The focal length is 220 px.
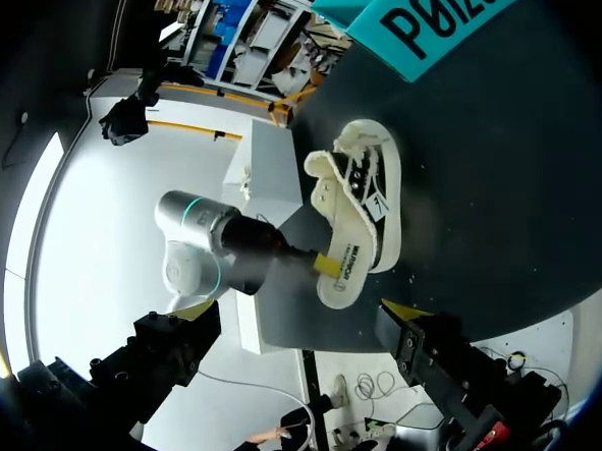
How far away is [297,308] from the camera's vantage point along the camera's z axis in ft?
1.725

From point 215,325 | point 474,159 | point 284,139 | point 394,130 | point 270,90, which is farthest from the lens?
point 270,90

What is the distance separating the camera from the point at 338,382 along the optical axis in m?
1.286

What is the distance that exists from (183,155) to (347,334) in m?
1.971

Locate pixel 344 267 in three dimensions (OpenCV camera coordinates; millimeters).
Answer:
(61, 58, 291)

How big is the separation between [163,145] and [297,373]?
238.5cm

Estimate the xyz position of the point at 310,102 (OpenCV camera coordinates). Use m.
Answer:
(0.028, -0.377, 0.581)

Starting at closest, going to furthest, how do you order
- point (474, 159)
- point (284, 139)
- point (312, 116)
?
point (474, 159) < point (312, 116) < point (284, 139)

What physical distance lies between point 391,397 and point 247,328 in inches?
41.14

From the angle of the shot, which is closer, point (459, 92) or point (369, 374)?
point (459, 92)

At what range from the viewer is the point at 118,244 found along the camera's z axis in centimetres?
118.4

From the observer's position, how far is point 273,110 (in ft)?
6.519

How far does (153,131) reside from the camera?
160.5 cm

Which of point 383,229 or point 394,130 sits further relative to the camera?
point 394,130

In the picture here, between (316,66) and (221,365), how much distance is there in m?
2.524

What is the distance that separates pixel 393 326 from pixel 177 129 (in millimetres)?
2305

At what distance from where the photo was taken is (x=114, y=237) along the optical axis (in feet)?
3.864

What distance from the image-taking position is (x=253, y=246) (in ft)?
1.024

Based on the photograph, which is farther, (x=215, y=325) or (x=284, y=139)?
(x=284, y=139)

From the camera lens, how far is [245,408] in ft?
3.873

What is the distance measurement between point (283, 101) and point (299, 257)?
6.962 ft

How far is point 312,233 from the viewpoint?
505mm

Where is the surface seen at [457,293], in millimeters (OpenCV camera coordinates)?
(195, 84, 205)
